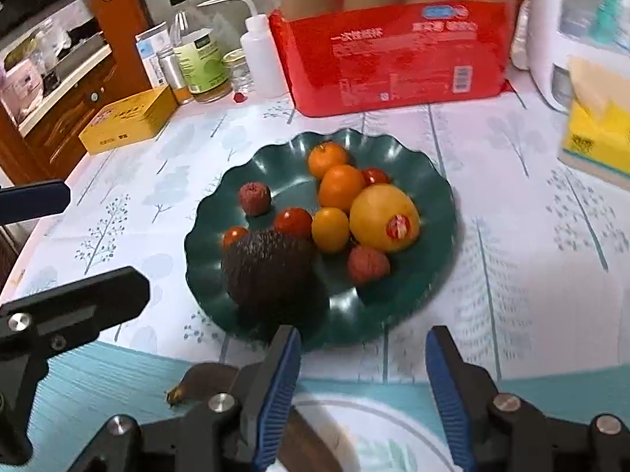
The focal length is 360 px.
Reading the photo left to right like a line of English text, do you come to the yellow tissue pack at <615, 136> after or before the photo's centre?
After.
Sorting by position in the frame with the highest in the image listed first, which of the dark avocado at <265, 268> or the yellow tissue pack at <615, 136> comes first?
The yellow tissue pack.
If the image were cropped to keep only x >= width / 2, would the yellow tissue pack at <615, 136> be cut out?
No.
If I tell someone standing where the camera is to look left of the dark avocado at <265, 268> to find the big yellow-orange fruit at <385, 218>, is that correct advice?
No.
